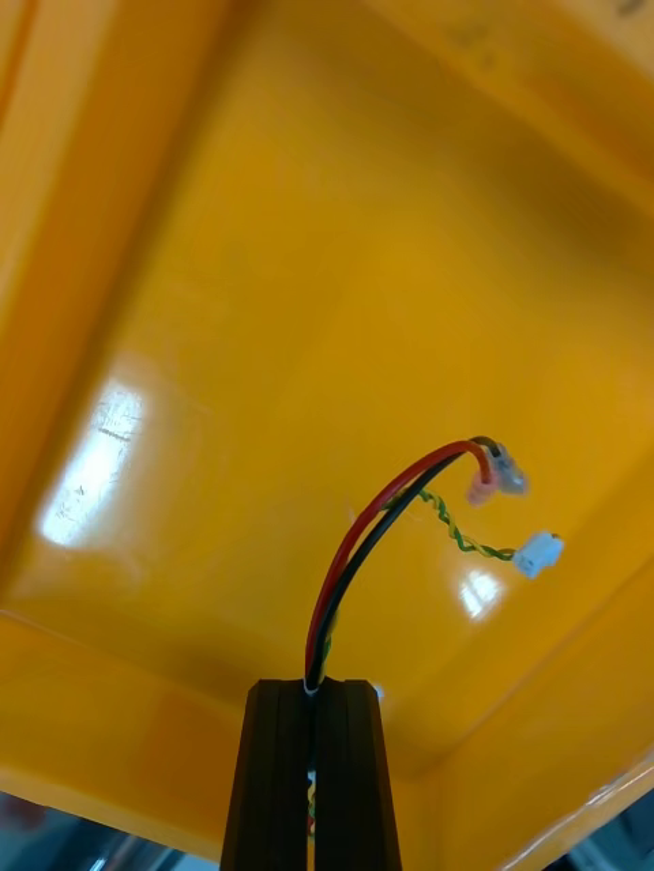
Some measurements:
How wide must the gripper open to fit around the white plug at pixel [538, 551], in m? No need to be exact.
0.02
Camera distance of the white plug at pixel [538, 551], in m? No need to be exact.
0.25
